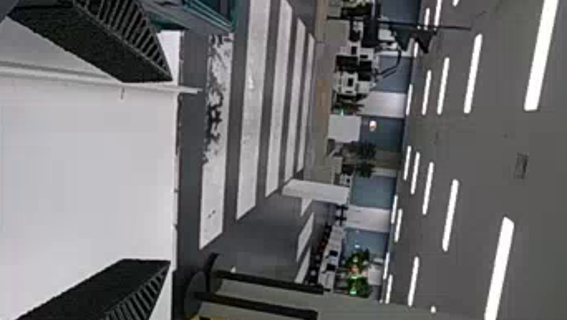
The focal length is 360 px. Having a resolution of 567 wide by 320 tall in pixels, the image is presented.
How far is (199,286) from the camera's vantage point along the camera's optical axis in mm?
2519

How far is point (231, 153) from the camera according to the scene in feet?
9.81

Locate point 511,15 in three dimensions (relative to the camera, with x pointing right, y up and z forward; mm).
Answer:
(2923, 1854, 4523)

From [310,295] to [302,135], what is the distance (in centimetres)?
348.5

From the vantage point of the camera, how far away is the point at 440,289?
6.16 meters

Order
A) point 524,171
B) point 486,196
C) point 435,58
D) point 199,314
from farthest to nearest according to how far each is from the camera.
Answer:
point 435,58
point 486,196
point 524,171
point 199,314

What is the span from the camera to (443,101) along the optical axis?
7.94 m

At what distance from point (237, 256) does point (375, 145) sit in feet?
36.47

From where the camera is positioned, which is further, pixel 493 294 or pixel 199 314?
pixel 493 294

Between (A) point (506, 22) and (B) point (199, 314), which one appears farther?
(A) point (506, 22)

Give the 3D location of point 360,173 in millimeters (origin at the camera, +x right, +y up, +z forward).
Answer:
(3020, -526, 13993)

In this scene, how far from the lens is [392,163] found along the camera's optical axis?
536.74 inches

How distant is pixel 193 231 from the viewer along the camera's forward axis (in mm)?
2444

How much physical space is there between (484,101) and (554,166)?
7.841 feet

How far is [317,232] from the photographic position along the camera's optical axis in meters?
10.41

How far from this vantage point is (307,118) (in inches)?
252.09

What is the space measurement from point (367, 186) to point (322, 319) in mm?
11836

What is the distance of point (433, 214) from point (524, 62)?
166.82 inches

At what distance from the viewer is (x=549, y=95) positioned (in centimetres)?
325.8

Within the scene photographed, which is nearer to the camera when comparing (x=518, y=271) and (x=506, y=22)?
(x=518, y=271)

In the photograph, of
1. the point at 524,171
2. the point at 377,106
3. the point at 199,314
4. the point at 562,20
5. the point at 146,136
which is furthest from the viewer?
the point at 377,106

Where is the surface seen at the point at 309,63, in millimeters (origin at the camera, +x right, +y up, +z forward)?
(424, 1574, 5930)

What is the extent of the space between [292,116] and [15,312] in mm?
4854
